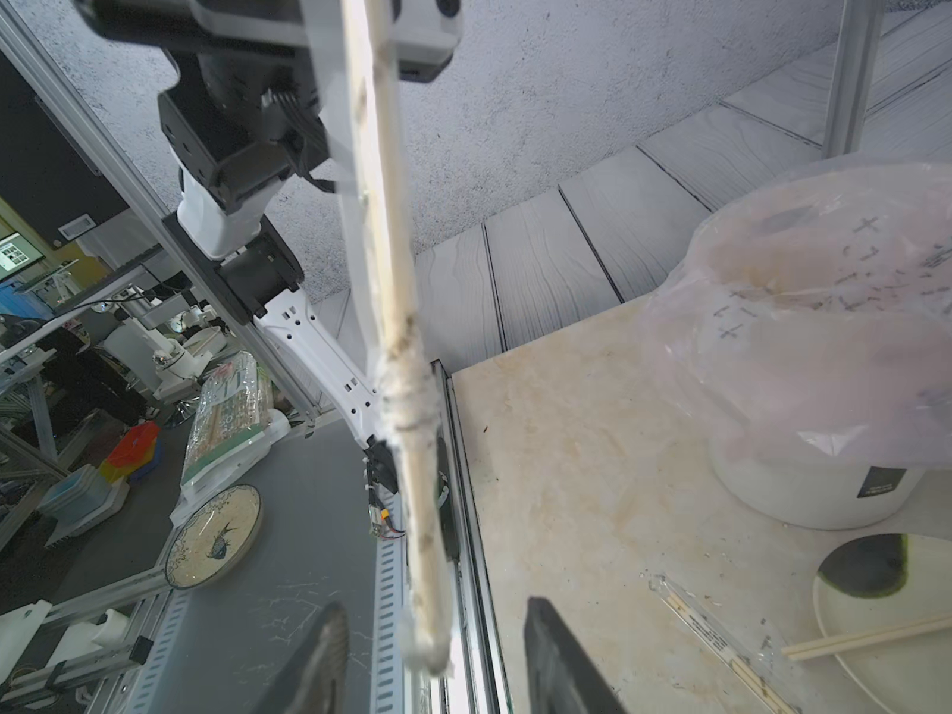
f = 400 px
How do I get my jaws over to the pinkish bag seen at (833, 309)? Need all three directions. In cm, please. 23.3 cm to the right, then 1.6 cm up, then 17.1 cm forward
